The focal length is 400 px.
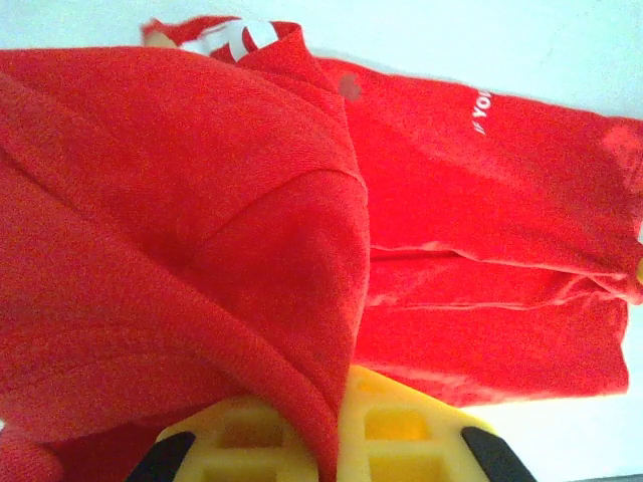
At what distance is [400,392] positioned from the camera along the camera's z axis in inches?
3.00

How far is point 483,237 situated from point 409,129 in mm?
92

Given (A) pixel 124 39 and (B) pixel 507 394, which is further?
(B) pixel 507 394

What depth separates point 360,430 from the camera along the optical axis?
0.064 m

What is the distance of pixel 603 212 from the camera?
301mm

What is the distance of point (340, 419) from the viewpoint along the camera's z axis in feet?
0.219

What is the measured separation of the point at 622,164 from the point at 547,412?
0.685 ft

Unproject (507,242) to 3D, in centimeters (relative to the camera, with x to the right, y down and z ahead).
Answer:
(13.3, 0.1, 28.1)

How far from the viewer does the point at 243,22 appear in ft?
0.762

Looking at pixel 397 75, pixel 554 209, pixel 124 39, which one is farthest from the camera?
pixel 554 209

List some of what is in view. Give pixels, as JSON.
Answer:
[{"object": "inside-out t-shirt", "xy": [201, 201]}]

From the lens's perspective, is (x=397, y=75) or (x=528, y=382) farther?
(x=528, y=382)

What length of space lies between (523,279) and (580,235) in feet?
0.184

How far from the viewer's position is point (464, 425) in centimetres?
6.4

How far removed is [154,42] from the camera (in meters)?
0.225

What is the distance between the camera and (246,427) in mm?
71

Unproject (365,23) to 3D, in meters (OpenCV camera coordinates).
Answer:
(0.027, -0.138, 0.249)

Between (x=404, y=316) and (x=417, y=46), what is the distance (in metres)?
0.183
